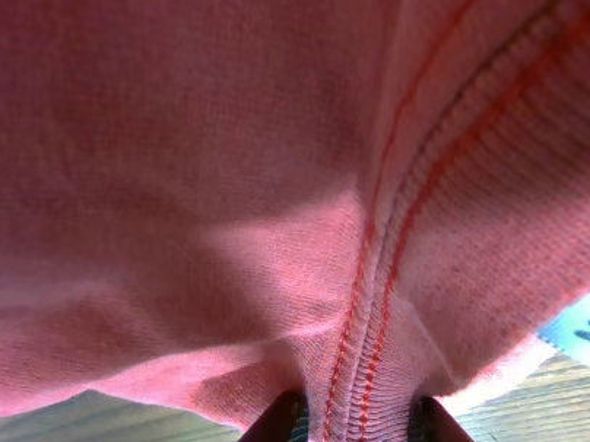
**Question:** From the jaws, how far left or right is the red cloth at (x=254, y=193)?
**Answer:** 0.021 meters to the left

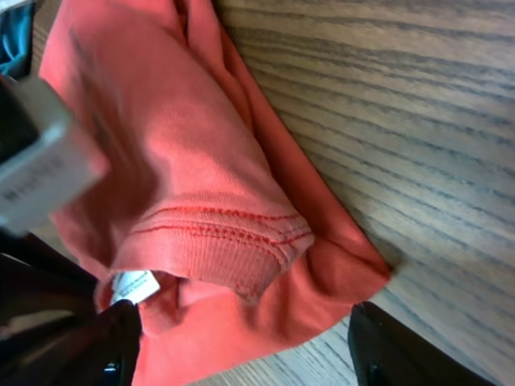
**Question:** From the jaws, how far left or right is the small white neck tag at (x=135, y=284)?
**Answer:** 0.046 meters to the left

